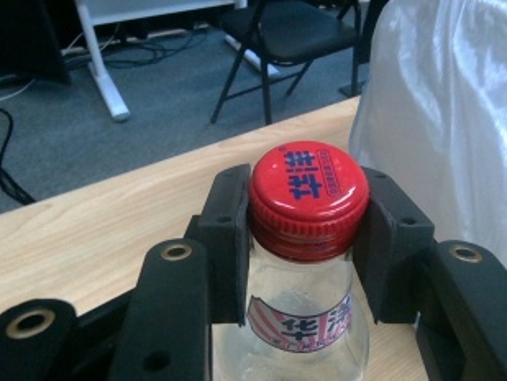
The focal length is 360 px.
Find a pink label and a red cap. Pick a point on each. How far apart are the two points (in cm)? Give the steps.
Pink label: at (297, 334), depth: about 9.7 cm
Red cap: at (309, 186), depth: about 8.8 cm
Gap across the image: about 4.1 cm
Depth gap = 9.7 - 8.8 = 0.9 cm
Distance = sqrt(gap across the image^2 + depth gap^2) = sqrt(4.1^2 + 0.9^2) = 4.2 cm
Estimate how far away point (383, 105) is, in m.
0.22
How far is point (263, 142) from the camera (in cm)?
46.2
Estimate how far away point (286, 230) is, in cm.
8.4
